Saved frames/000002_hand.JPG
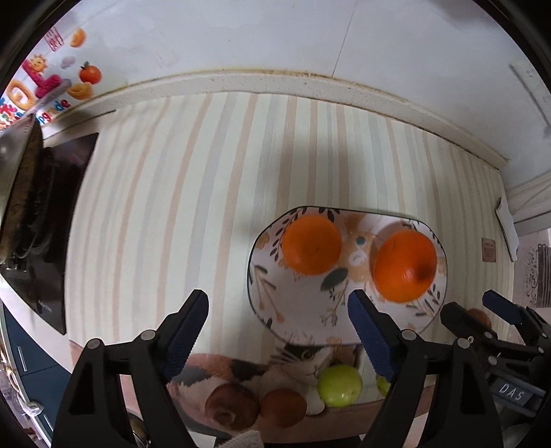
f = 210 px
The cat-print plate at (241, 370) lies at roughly 8.8 in from the camera.
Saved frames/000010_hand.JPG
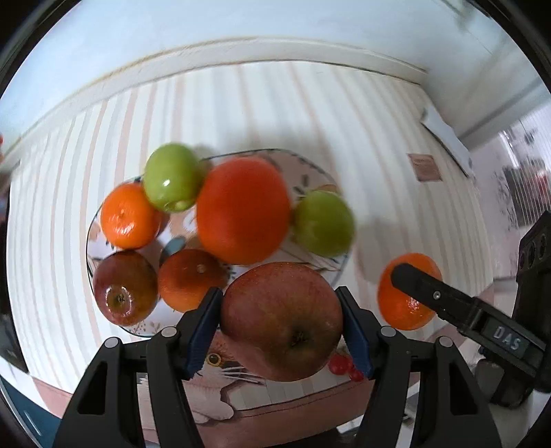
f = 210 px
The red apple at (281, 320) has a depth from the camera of 3.3 in.
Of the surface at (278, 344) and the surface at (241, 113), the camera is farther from the surface at (241, 113).
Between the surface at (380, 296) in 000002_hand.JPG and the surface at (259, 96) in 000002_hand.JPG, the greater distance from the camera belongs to the surface at (259, 96) in 000002_hand.JPG.
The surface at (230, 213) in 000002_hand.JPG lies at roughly 10.3 in from the camera.
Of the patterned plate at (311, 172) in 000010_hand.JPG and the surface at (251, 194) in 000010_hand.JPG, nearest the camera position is the surface at (251, 194) in 000010_hand.JPG.
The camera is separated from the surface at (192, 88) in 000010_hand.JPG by 9.4 in.
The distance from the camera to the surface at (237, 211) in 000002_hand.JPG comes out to 10.3 in.
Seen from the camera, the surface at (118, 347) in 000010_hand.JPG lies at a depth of 2.3 in.
